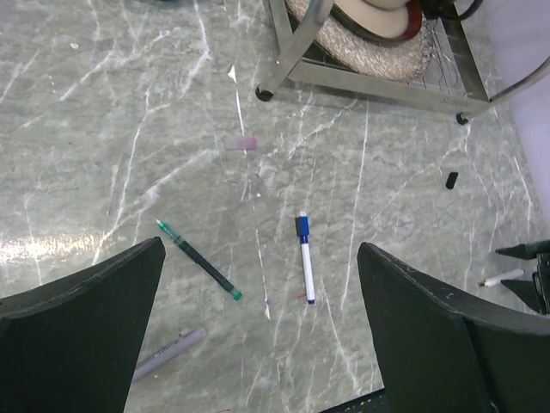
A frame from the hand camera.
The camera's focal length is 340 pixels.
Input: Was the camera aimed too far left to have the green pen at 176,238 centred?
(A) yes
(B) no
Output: (B) no
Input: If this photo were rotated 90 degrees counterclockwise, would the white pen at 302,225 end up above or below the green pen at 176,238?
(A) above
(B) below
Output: (A) above
